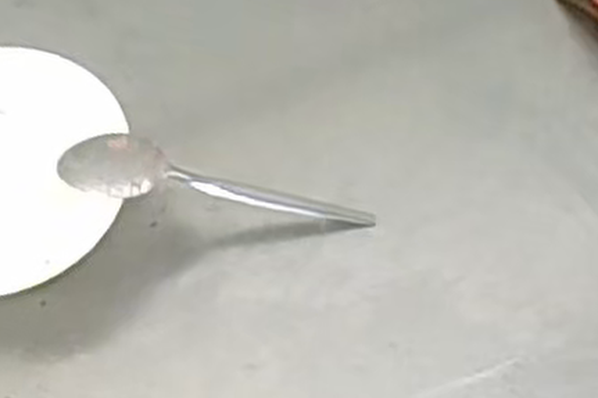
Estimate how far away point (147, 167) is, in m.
0.52
